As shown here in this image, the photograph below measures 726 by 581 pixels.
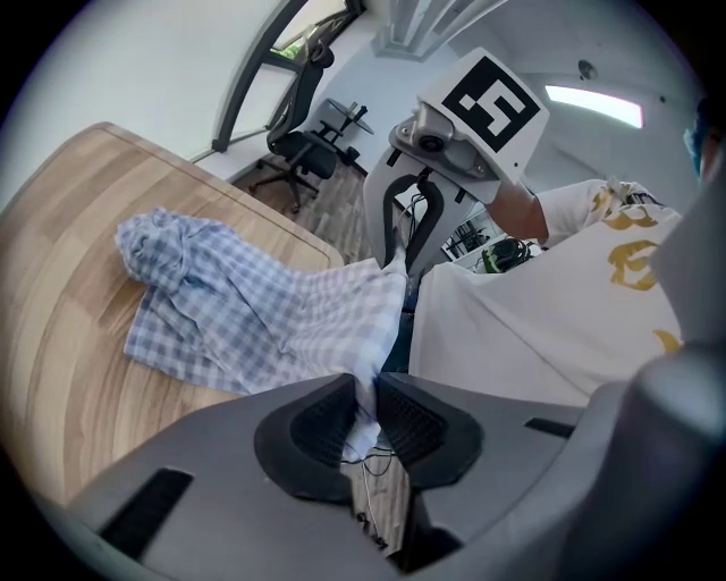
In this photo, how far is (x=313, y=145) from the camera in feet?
2.977

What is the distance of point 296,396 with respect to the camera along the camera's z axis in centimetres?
6.8

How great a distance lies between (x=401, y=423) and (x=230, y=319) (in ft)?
0.742

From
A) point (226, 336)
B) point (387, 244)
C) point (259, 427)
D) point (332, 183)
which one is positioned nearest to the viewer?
point (259, 427)

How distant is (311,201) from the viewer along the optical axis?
1.543 metres

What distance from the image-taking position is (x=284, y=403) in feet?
0.196

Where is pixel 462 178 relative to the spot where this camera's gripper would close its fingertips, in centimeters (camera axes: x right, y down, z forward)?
(7.4, -14.7, 0.8)

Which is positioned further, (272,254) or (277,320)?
(272,254)

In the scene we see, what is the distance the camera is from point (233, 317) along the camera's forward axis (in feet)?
0.630

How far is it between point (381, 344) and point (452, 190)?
0.141 meters

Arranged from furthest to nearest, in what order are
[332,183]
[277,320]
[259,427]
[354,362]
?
[332,183] > [277,320] > [354,362] > [259,427]

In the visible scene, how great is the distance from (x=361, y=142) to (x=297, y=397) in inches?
127.52

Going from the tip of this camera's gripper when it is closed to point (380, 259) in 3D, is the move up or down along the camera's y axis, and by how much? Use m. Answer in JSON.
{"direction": "up", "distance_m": 0.083}

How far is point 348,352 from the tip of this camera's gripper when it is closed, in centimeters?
2.2

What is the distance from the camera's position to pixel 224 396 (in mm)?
156

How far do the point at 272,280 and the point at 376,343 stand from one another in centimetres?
20.2

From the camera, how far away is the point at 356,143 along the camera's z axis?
226.2 centimetres

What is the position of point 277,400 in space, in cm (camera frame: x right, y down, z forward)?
(-3.8, 4.8, 6.3)

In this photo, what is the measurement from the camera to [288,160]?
1.049m

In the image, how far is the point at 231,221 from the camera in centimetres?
24.6

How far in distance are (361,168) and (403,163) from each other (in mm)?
3185

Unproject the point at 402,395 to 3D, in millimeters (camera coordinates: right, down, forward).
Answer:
(18, 53, 77)

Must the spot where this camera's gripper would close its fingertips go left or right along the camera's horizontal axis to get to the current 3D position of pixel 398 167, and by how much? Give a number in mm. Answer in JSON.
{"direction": "right", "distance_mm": 20}

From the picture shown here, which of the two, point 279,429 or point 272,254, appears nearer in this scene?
point 279,429

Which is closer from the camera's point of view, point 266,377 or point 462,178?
point 462,178

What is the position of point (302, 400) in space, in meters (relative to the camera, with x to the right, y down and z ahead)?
(-0.027, 0.048, 0.065)

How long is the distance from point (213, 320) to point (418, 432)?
0.243 m
